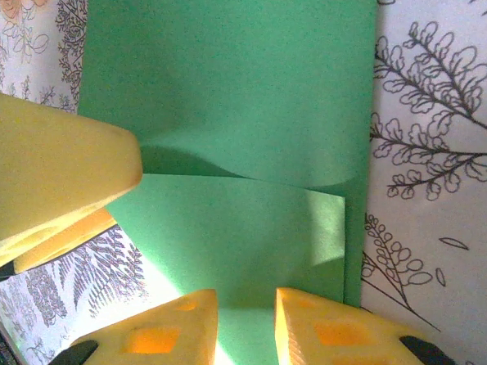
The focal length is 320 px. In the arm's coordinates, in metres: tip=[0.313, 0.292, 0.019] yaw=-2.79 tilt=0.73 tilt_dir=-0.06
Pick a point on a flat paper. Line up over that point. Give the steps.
Flat paper: at (241, 93)
Going straight down, the gripper lands at: (252, 301)
Gap right in the picture ≈ -0.002 m
Gap up in the picture ≈ 0.059 m
Picture right, in the arm's axes = (cos(yaw), sin(yaw)) = (cos(-2.79), sin(-2.79)) = (-0.939, -0.344)
Picture up, in the arm's axes = (-sin(yaw), cos(yaw)) = (0.344, -0.939)
Move = gap right · picture right + gap up · picture up = -0.002 · (-0.939, -0.344) + 0.059 · (0.344, -0.939) = (0.022, -0.055) m
New position = tip + move = (0.313, 0.292) + (0.022, -0.055) = (0.335, 0.237) m
Length of the move = √(0.022² + (-0.055)²) = 0.059 m
Lined up before moving (within 0.02 m)? 0.059 ≥ 0.02, so no
